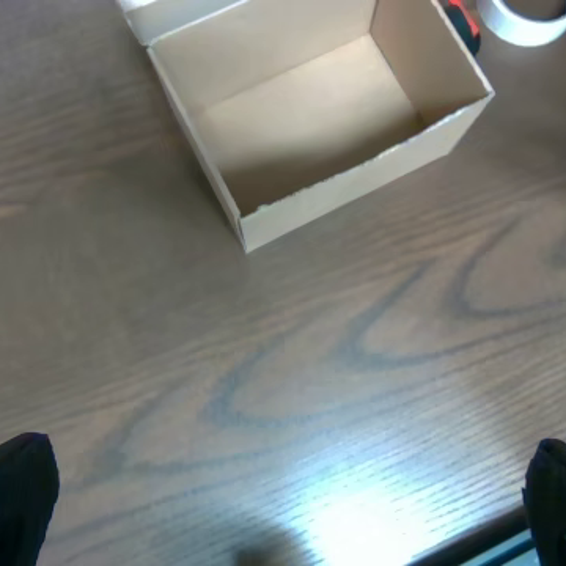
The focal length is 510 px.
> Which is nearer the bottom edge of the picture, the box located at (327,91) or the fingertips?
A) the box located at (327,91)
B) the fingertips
B)
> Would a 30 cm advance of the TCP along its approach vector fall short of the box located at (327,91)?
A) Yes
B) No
A)
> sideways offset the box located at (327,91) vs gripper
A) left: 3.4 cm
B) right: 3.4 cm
B)
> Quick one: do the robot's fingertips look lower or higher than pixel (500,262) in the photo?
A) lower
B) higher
A)
